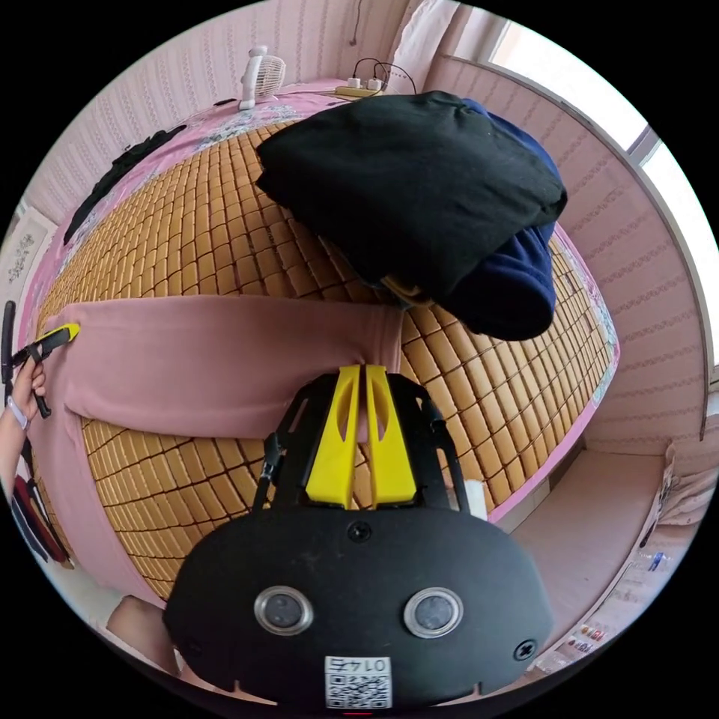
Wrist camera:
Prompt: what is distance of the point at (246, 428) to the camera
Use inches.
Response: Roughly 7.1 inches

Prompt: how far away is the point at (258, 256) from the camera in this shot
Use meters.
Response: Roughly 0.226 meters

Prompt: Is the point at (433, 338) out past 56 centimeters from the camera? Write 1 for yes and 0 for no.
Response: 0

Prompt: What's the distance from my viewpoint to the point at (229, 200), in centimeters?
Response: Roughly 24.3 centimeters

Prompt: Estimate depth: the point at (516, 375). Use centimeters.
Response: Roughly 22.8 centimeters

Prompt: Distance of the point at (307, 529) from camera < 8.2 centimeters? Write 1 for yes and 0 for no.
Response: 1

